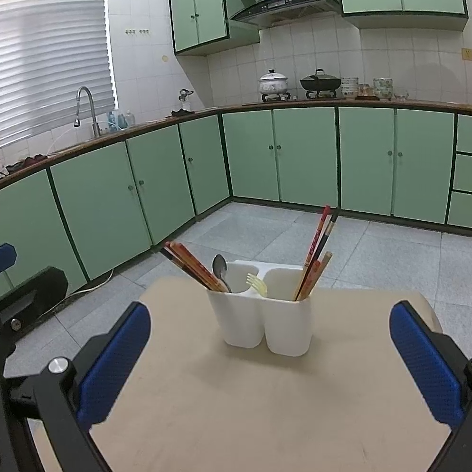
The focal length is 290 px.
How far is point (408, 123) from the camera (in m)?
1.463
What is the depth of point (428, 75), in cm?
166.5
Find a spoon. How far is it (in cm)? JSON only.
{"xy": [220, 266], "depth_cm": 43.3}
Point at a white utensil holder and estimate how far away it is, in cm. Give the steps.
Pixel: (246, 317)
Opposite edges: (211, 302), (311, 312)
Size in pixels = √((311 - 211)² + (312 - 302)²) = 100 px
True size ≈ 13.9 cm
Depth = focal length · true size / size in pixels = 290 · 13.9 / 100 = 40.3 cm
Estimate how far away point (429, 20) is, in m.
1.276
